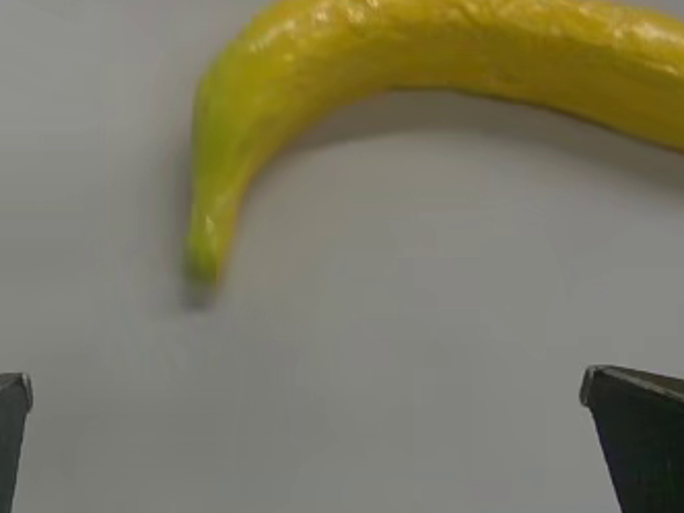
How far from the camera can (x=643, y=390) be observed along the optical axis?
9.5 centimetres

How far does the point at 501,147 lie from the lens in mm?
214

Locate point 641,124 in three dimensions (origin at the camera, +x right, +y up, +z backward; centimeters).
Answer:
(7.3, 3.2, -21.7)

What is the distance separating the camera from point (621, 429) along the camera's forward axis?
99mm

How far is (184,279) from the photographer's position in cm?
18.6

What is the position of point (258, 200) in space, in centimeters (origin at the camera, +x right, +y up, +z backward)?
(-2.1, 1.3, -19.8)

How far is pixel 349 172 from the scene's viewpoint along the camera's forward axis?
20.5 cm

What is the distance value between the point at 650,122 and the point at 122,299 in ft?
0.444

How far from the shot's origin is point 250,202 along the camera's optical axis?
0.198 metres

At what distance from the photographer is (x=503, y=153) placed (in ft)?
0.700

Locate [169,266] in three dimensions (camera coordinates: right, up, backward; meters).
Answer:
(-0.040, -0.002, -0.188)

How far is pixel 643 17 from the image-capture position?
8.20 inches

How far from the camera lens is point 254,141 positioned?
19.4cm
